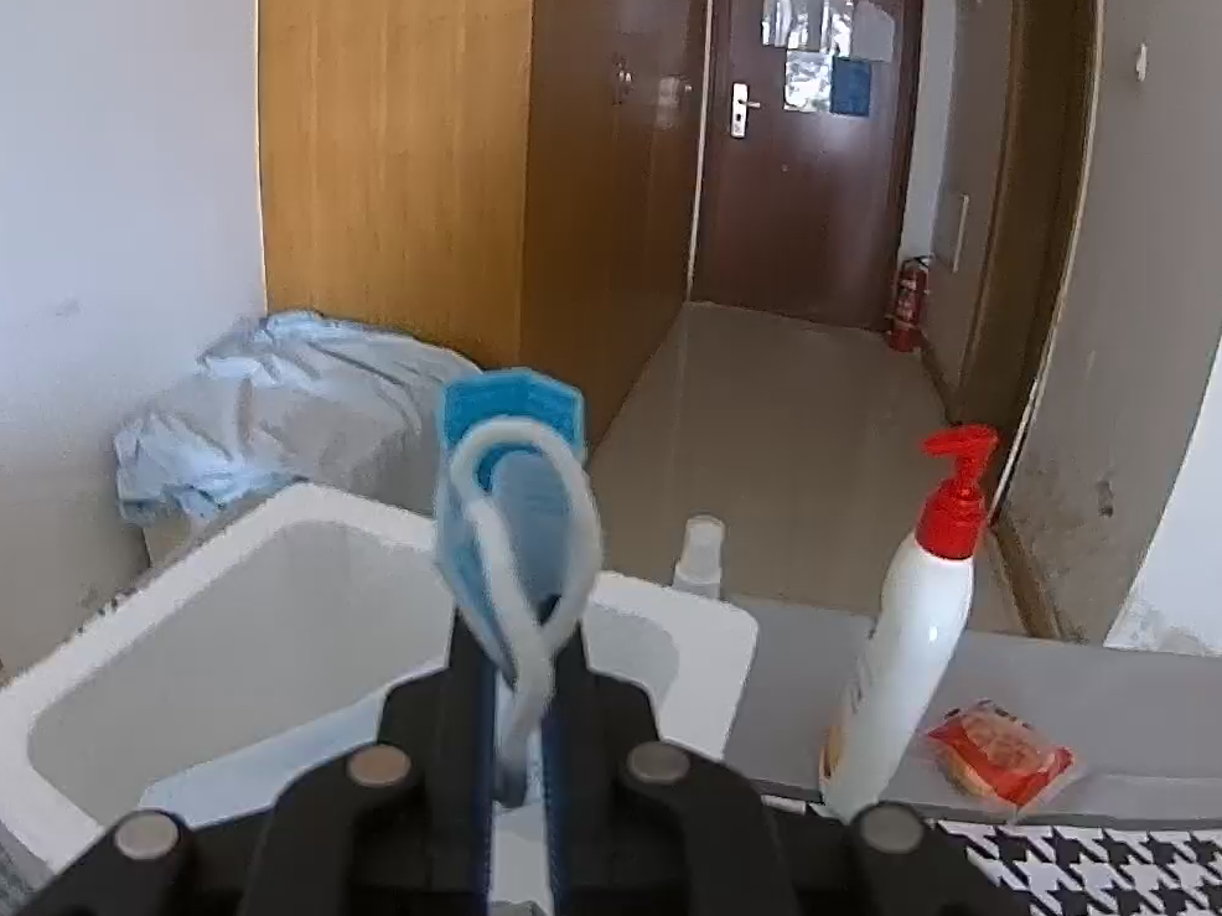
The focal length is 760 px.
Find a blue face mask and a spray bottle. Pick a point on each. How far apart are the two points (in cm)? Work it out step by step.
Blue face mask: pixel (522, 456), depth ~ 9.6 cm
Spray bottle: pixel (928, 585), depth ~ 27.1 cm
Difference across the image ~ 17.9 cm
Depth difference = 27.1 - 9.6 = 17.5 cm
Distance = sqrt(difference across the image**2 + depth difference**2) = sqrt(17.9**2 + 17.5**2) = 25.0 cm
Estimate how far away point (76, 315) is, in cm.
110.6
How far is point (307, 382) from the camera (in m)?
1.35
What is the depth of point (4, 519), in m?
1.02
